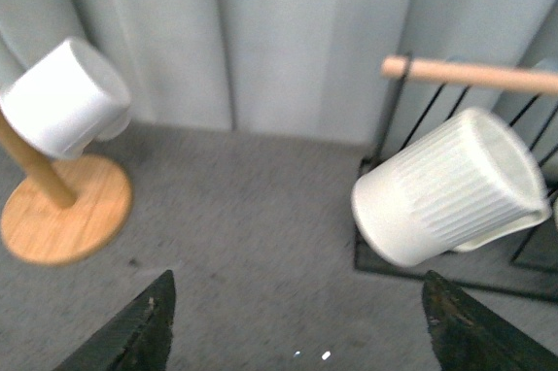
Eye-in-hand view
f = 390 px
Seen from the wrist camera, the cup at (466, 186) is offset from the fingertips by 113 millimeters to the right.
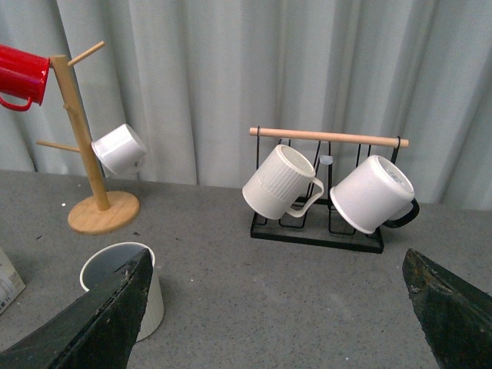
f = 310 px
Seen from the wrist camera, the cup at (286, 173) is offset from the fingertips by 49 millimeters to the right.
